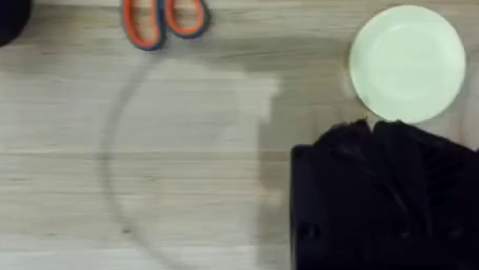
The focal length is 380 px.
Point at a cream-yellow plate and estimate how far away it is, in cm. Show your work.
Position in the image: (408, 64)
Opposite edges: (348, 64), (466, 64)
Apparent size = 466 - 348 = 118 px
Actual size ≈ 11.8 cm
Distance from the camera = focal length * actual size / apparent size = 380 * 11.8 / 118 = 38.0 cm
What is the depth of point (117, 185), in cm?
36.8
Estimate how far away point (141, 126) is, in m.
0.37
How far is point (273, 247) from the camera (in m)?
0.38
